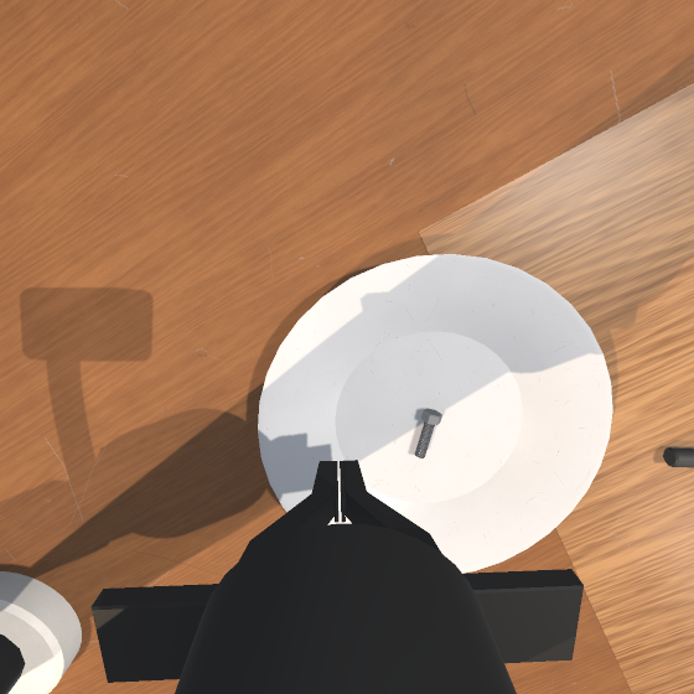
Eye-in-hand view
What depth does the camera see the plate seen at (461, 367) at, in meters?
0.208 metres
quick q: the bolt seen at (426, 430) under 0.5 metres from the cam? Write 1 for yes and 0 for no.
1
Who's closer to the camera, pixel (65, 87) or pixel (671, 436)?
pixel (65, 87)
How far from the plate seen at (461, 367) is pixel (65, 87), in meters?
0.229 metres
How far away does pixel (343, 55) sit from the point where this was shot, in meters?
0.174 metres
Between pixel (216, 459) and pixel (493, 65), which is nearer the lens?
pixel (493, 65)
Which object has the greater depth, pixel (265, 285) or pixel (562, 539)?
pixel (562, 539)
